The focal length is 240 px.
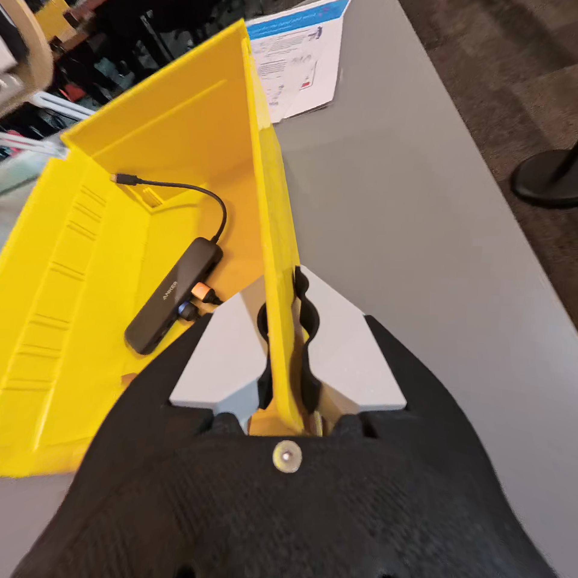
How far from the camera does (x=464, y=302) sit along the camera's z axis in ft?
0.507

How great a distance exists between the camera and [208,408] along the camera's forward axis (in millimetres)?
63

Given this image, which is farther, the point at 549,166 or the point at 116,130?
the point at 549,166

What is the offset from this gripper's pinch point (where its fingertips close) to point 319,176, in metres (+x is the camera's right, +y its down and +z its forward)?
(0.030, -0.099, 0.090)

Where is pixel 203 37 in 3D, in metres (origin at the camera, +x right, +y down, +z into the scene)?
(-0.656, -1.930, 1.859)

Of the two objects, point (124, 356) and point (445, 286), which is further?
point (124, 356)

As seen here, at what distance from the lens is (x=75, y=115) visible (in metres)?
0.383

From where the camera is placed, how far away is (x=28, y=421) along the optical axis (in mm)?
162

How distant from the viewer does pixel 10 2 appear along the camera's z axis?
0.249m

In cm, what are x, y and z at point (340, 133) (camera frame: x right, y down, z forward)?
(5.5, -16.4, 25.6)

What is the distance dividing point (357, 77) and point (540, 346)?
324mm

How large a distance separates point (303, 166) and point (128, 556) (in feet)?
0.924

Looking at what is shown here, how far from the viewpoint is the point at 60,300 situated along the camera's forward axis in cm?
19.6

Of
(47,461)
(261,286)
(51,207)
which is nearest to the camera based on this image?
(261,286)

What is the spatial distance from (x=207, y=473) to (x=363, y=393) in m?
0.042

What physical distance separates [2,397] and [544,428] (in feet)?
1.021

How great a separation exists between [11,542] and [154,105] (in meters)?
0.387

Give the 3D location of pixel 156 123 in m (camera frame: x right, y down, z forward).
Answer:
(-0.127, -0.158, 0.232)

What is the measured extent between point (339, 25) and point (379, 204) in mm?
334

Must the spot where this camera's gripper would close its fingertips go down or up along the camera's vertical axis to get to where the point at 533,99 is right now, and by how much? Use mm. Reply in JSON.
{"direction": "up", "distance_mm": 772}

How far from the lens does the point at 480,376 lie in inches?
5.39

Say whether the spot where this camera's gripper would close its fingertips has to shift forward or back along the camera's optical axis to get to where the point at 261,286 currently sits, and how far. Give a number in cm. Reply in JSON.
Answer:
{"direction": "back", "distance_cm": 4.2}

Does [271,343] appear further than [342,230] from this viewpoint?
No

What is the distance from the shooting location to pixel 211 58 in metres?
0.195

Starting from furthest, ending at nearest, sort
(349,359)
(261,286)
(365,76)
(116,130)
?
(365,76)
(116,130)
(261,286)
(349,359)

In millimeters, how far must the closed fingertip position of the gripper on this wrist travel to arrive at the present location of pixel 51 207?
218

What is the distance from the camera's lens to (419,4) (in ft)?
5.077
